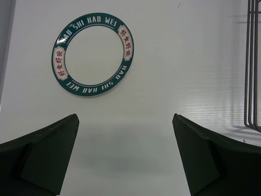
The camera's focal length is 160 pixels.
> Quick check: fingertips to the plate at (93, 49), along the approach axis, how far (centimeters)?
21.7 cm
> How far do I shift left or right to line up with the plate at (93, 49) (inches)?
2.9 in to the left
